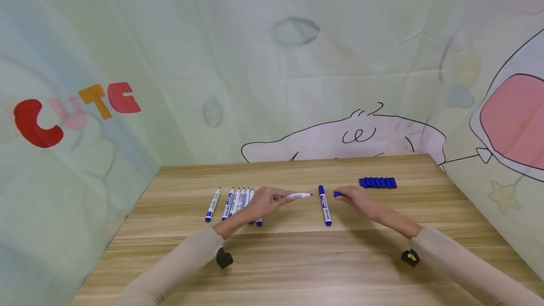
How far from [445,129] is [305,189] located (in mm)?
483

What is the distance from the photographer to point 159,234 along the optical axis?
552mm

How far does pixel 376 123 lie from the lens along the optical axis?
0.68 metres

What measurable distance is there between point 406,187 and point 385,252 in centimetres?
24.9

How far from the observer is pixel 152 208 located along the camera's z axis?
2.034ft

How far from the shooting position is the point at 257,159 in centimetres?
76.6

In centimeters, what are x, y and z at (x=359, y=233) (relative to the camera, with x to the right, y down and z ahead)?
(20.5, 22.8, 53.4)

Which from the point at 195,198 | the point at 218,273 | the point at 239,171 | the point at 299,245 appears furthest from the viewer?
the point at 239,171

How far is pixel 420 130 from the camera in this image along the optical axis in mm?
693

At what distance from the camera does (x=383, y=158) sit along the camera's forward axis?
2.468 feet

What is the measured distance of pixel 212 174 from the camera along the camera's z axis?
28.58 inches

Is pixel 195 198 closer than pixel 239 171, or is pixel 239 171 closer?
pixel 195 198

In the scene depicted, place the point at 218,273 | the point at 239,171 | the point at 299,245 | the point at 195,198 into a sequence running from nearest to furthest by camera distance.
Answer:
1. the point at 218,273
2. the point at 299,245
3. the point at 195,198
4. the point at 239,171

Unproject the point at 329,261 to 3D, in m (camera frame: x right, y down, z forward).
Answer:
(0.114, 0.281, 0.486)

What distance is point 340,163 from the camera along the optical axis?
29.36 inches

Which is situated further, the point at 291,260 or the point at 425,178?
the point at 425,178

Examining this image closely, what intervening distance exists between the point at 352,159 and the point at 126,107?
74.5 centimetres

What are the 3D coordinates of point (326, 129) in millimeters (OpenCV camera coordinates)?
(150, -87, 683)

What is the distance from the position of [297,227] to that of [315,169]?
0.780 ft

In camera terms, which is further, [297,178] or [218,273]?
[297,178]

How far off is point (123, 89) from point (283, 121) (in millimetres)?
460

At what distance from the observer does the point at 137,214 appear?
60.6cm

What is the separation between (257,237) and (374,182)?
15.55 inches
